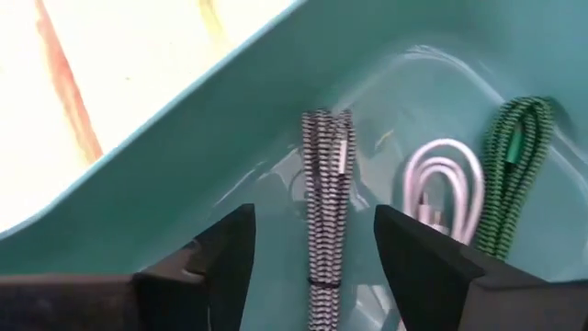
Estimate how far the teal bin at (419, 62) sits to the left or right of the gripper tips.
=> 2.3 in right
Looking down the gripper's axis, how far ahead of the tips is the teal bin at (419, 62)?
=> About 3.2 in
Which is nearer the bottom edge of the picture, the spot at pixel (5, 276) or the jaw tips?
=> The spot at pixel (5, 276)
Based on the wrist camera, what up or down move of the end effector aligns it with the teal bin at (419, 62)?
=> 2.1 in up
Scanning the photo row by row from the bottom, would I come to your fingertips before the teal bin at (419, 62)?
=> Yes
